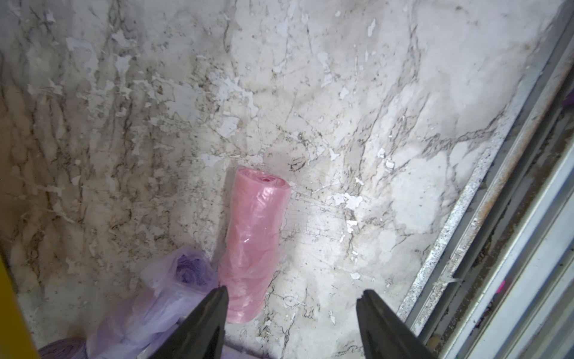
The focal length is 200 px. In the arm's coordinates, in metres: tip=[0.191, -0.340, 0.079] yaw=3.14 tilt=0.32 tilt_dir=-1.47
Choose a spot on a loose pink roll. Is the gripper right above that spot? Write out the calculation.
Loose pink roll: pixel (254, 242)
Going straight down, the gripper lands at: (292, 237)
Error right in the picture ≈ -0.023 m
Error up in the picture ≈ 0.011 m (measured in the arm's xy plane; from this camera angle, the point appears below the landing spot)
Picture right, in the arm's axes = (cos(yaw), sin(yaw)) = (cos(3.14), sin(3.14)) = (-1.000, 0.002)
Picture up, in the arm's axes = (-sin(yaw), cos(yaw)) = (-0.002, -1.000)
Move = error right × picture right + error up × picture up = -0.023 × (-1.000, 0.002) + 0.011 × (-0.002, -1.000) = (0.023, -0.011) m
Target = tip + move = (0.191, -0.340) + (0.023, -0.011) = (0.214, -0.351) m
Distance to move = √(0.023² + (-0.011)²) = 0.025 m
Lined up (within 0.02 m)? 0.025 ≥ 0.02, so no
